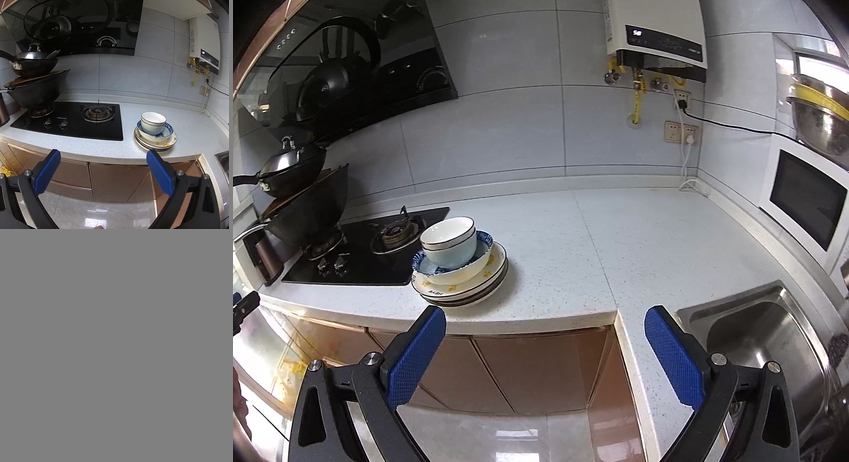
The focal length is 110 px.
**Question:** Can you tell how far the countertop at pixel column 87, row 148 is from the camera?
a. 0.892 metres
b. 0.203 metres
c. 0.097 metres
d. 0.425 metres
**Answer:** d.

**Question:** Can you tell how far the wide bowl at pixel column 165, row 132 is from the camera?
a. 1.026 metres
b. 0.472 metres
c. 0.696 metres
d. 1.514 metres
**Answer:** b.

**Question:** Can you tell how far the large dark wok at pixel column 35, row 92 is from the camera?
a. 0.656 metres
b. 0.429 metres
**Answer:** b.

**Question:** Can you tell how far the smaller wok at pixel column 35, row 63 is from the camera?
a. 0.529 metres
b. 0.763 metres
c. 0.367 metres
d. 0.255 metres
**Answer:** c.

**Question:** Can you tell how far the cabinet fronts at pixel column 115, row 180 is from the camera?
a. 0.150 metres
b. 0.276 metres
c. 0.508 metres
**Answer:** c.

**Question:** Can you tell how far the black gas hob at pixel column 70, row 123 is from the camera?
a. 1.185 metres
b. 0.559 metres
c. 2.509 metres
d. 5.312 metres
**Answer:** b.

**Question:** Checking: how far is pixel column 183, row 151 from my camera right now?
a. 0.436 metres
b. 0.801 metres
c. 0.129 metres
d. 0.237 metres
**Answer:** a.

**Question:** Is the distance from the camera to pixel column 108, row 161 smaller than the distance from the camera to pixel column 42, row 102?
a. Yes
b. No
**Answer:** a.

